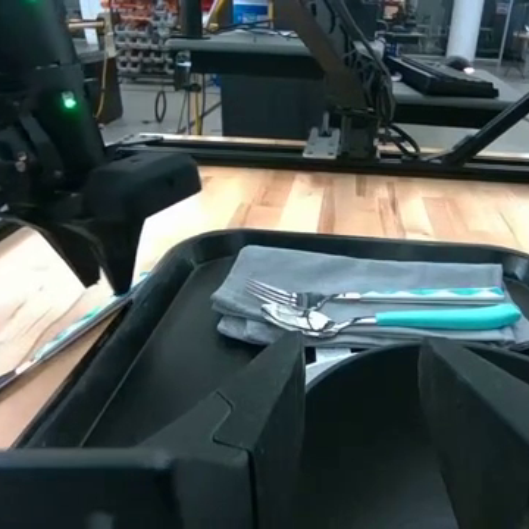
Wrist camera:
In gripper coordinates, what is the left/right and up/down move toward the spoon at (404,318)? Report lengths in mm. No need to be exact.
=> Shift 52 mm right and 100 mm down.
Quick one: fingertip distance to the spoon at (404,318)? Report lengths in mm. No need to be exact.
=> About 252 mm straight-line.
